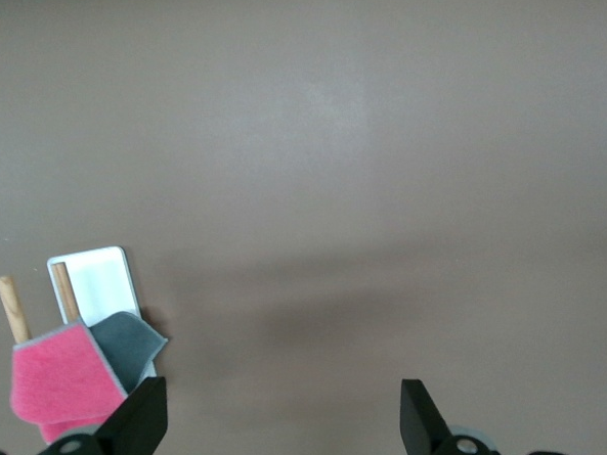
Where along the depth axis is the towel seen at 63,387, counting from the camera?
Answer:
43.0 cm
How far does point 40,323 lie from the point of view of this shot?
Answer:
56.5 cm
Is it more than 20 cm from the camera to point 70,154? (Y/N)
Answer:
Y
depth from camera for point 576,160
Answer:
51.0 cm
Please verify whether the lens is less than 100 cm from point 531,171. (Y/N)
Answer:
Y
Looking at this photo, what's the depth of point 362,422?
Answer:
56.8 cm
